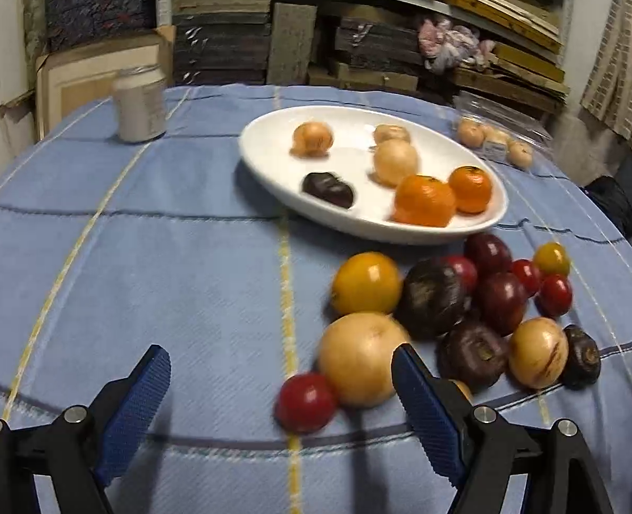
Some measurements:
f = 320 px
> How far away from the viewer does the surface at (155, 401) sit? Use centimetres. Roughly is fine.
9 centimetres.
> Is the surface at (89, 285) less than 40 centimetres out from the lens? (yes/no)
Yes.
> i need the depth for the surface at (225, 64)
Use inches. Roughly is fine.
44 inches.
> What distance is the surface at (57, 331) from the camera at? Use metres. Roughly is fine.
0.14 metres.
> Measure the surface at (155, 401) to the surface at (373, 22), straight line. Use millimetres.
1428 millimetres.
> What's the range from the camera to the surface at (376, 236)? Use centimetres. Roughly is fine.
21 centimetres.
